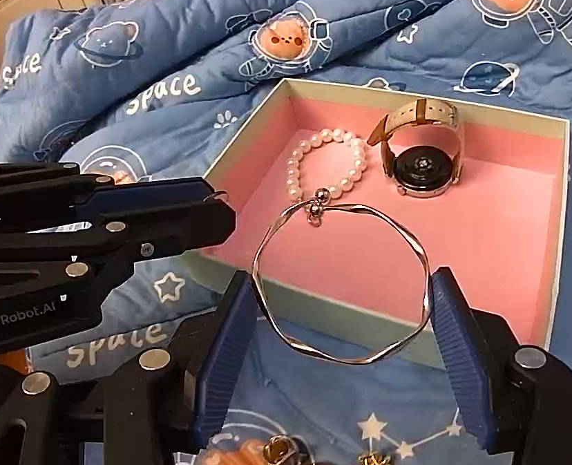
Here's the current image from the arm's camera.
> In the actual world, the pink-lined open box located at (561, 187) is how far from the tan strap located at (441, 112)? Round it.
Estimated: 8 cm.
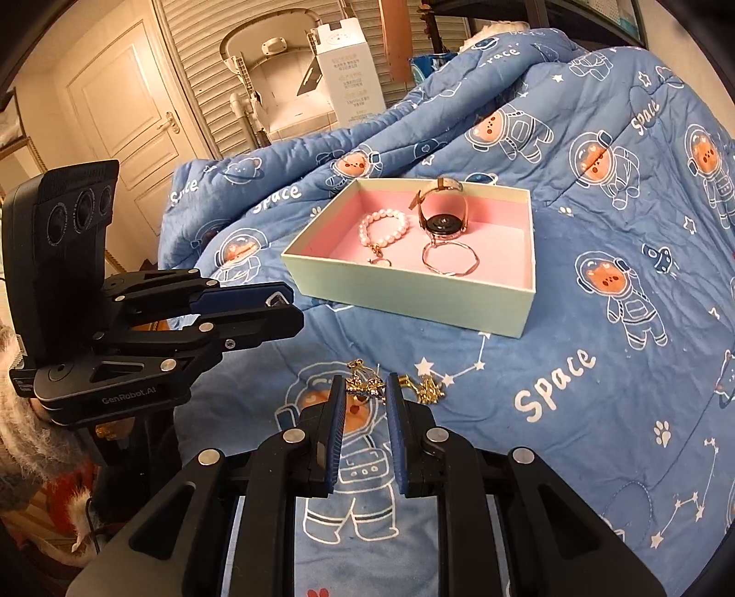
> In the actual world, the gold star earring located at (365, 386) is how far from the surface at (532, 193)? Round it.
Estimated: 32 cm.
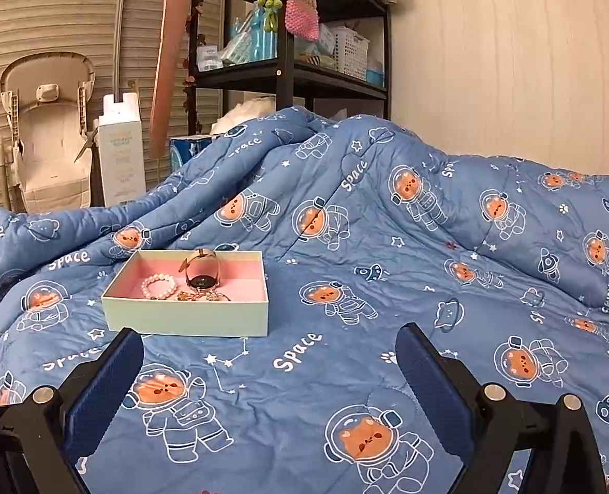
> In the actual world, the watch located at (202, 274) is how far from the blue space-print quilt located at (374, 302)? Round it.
Estimated: 26 cm.
